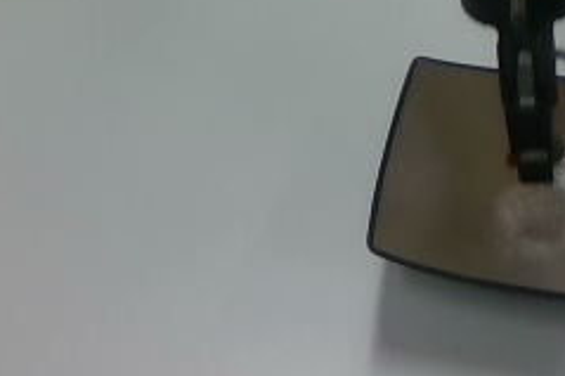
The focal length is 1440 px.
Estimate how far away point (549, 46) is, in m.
0.875
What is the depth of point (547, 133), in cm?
86.8
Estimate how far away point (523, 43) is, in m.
0.855
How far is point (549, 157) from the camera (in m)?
0.917
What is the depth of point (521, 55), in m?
0.860
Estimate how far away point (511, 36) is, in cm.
85.4
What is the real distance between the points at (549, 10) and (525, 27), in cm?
1.7
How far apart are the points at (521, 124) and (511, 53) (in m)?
0.043
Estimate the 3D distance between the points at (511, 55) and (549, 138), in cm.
5.8
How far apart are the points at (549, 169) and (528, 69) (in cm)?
9.8
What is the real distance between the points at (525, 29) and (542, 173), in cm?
11.7
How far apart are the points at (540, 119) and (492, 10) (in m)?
0.071
